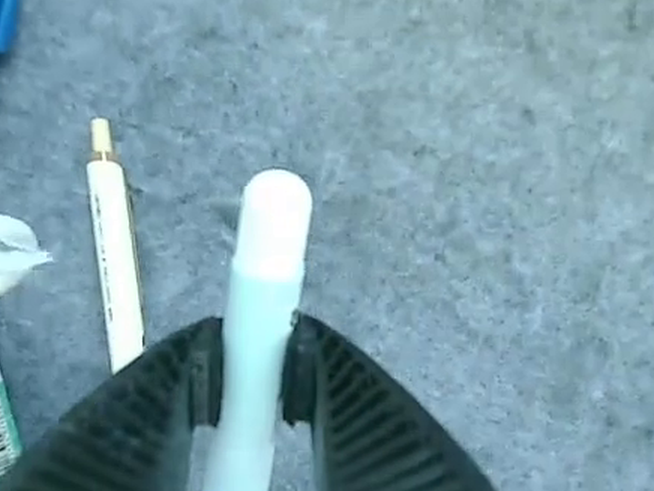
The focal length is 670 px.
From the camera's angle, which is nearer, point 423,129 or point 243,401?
point 243,401

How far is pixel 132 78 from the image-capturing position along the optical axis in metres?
0.20

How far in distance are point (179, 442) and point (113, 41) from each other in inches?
5.65

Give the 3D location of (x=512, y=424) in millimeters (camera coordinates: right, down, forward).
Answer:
(55, 53, 209)

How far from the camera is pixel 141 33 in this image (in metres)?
0.20

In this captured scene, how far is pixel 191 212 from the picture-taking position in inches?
8.09

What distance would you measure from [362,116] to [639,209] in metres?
0.09

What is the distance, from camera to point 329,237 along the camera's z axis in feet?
0.67

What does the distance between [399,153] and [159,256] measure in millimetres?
80

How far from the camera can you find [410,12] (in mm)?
199

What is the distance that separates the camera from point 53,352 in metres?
0.21

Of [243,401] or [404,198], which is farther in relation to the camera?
[404,198]

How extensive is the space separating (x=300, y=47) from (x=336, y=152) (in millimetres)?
33

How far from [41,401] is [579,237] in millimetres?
173

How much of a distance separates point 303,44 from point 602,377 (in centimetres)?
13.3

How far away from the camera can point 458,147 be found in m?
0.20

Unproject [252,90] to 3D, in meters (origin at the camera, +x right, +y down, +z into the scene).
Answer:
(-0.022, -0.047, 0.201)

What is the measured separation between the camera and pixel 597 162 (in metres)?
0.20

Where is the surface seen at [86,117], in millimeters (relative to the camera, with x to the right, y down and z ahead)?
(-74, -39, 203)

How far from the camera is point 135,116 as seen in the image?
203mm
